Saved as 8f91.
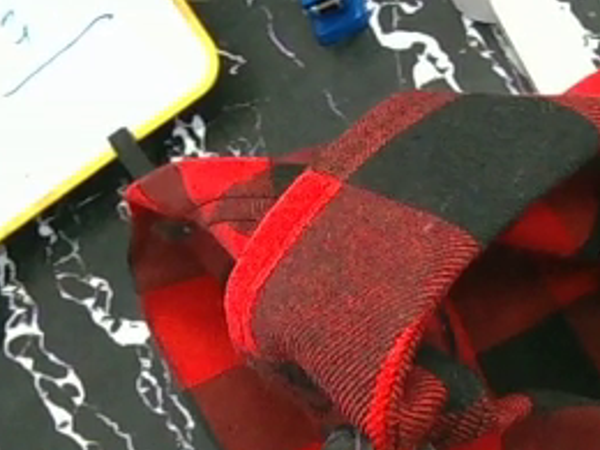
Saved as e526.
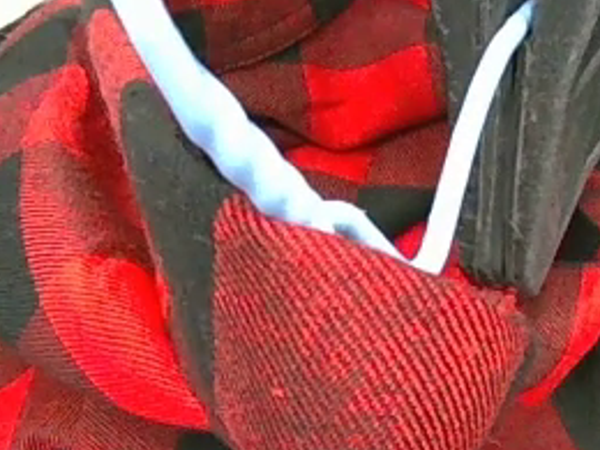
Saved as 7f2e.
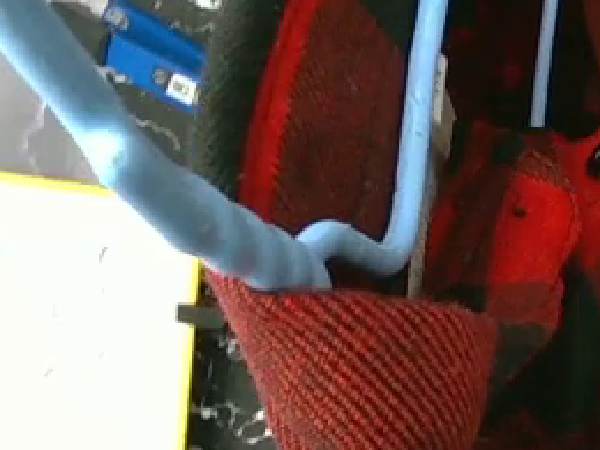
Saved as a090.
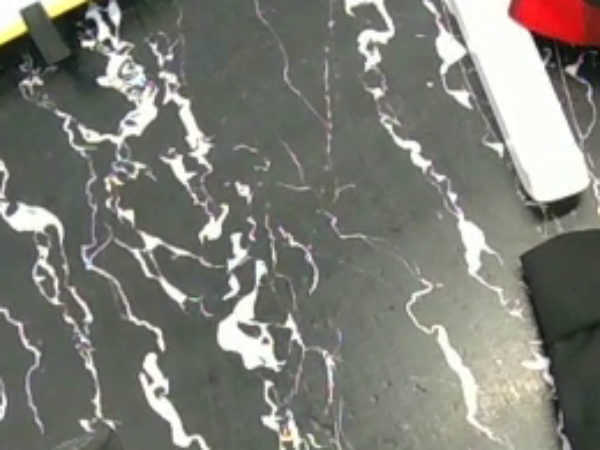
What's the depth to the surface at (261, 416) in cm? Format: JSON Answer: {"result_cm": 45.2}
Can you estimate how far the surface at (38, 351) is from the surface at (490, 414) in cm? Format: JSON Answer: {"result_cm": 23.8}
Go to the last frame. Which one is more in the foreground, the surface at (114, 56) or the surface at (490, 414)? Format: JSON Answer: {"result": "surface at (490, 414)"}
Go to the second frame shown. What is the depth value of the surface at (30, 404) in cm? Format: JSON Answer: {"result_cm": 17.6}
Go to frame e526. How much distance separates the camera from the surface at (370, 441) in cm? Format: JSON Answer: {"result_cm": 8.8}
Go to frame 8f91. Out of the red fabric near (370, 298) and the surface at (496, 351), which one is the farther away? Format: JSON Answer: {"result": "surface at (496, 351)"}
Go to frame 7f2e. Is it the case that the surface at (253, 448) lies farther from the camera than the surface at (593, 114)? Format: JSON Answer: {"result": true}
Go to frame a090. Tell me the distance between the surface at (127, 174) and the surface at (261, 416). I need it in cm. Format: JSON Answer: {"result_cm": 15.3}
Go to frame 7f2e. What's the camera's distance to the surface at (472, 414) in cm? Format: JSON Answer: {"result_cm": 9.1}
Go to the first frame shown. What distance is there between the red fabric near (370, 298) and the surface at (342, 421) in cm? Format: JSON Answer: {"result_cm": 1.9}
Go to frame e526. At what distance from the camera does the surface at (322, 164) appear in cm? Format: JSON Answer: {"result_cm": 22.1}
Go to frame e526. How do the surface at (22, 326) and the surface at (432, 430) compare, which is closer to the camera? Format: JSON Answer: {"result": "surface at (432, 430)"}
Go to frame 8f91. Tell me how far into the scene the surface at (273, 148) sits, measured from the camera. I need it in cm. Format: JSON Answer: {"result_cm": 52.1}
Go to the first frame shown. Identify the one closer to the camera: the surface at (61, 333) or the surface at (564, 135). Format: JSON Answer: {"result": "surface at (564, 135)"}
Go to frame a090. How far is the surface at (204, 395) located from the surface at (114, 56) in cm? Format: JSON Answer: {"result_cm": 20.0}
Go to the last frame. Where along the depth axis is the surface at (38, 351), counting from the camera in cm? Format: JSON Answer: {"result_cm": 48.8}
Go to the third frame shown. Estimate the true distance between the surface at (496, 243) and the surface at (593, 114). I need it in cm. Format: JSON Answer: {"result_cm": 5.2}
